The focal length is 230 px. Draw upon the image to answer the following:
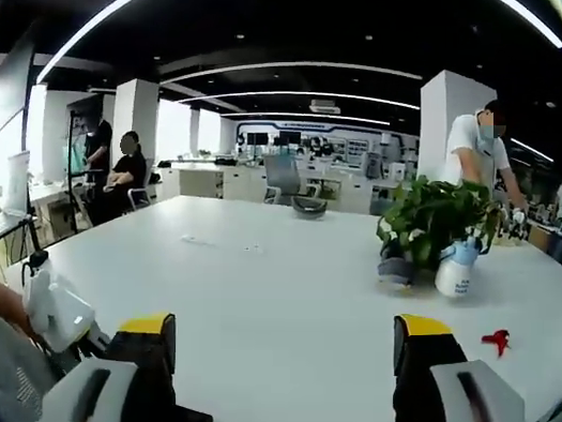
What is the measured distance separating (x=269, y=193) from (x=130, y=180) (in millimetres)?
1549

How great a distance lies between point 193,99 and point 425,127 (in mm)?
5197

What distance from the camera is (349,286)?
50.7 centimetres

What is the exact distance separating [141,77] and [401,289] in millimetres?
5321

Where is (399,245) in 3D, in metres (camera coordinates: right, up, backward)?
(0.332, -0.097, -0.563)

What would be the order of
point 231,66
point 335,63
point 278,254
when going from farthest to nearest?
point 231,66, point 335,63, point 278,254

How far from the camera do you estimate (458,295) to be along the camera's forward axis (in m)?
0.393

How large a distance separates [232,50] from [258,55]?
1.418ft

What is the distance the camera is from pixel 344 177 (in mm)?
2765

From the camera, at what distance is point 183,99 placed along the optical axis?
4.912 m

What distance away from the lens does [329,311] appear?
41.8cm

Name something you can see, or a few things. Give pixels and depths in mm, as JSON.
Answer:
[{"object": "potted plant", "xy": [431, 215], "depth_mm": 466}, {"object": "white table", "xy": [266, 280], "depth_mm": 526}, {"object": "white spray bottle", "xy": [456, 269], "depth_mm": 401}]

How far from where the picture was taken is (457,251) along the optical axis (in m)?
0.409

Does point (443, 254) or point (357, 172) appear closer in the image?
point (443, 254)

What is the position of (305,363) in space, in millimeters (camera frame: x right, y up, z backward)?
(37, -235, -289)

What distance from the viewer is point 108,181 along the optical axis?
1.945 m

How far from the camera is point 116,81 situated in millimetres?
3297

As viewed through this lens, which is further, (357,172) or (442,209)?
(357,172)
